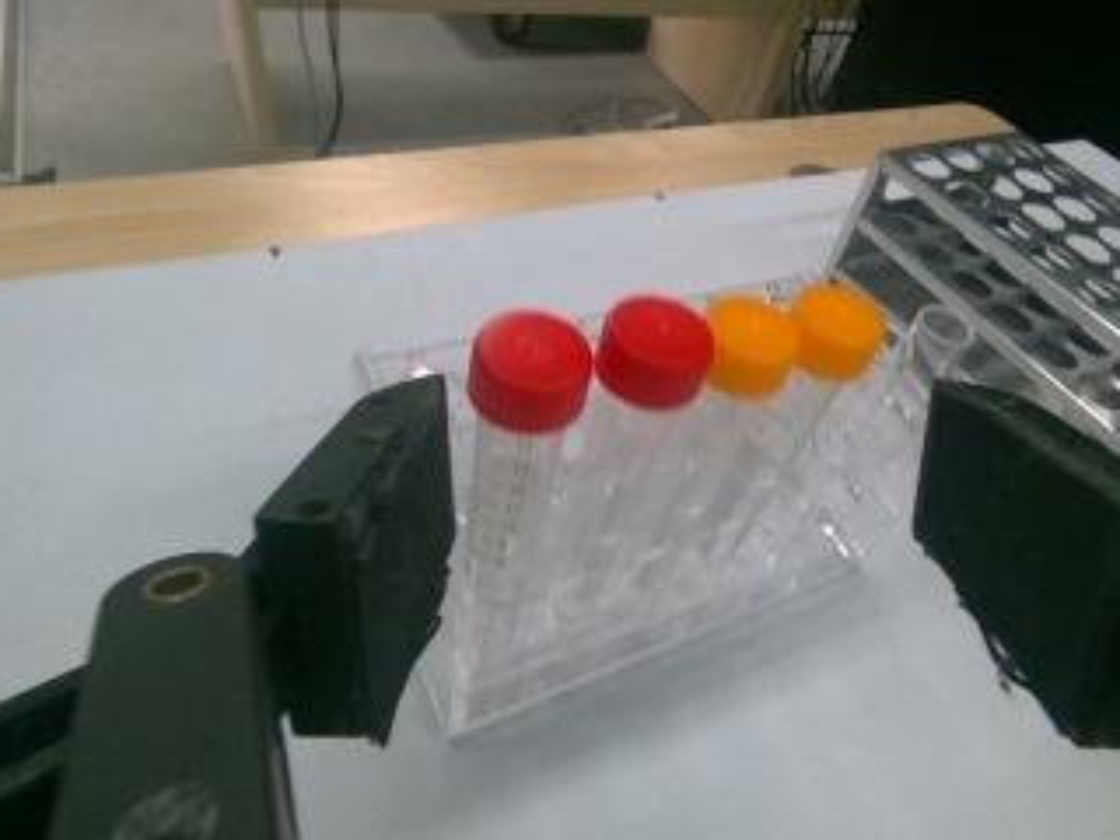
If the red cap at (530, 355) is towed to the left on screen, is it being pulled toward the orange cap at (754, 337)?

No

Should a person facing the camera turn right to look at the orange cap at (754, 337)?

No

